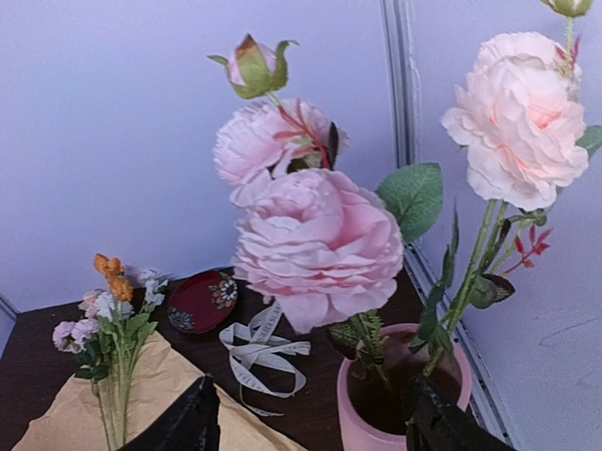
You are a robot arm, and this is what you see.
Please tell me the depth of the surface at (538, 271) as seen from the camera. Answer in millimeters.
281 millimeters
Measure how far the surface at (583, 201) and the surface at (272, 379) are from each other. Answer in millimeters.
476 millimeters
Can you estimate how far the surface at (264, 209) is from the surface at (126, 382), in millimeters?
559 millimeters
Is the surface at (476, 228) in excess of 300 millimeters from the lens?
yes
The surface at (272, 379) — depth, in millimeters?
467 millimeters
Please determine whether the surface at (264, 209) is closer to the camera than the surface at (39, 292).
yes
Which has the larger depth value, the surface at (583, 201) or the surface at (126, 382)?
the surface at (126, 382)
